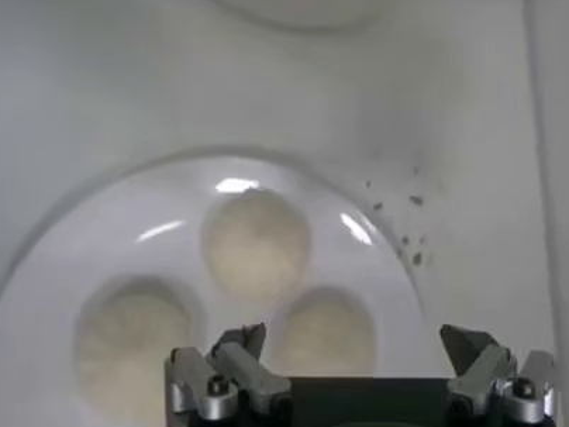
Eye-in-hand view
Input: I'm curious how wide the bun at <255, 244> is.
Output: 8.7 centimeters
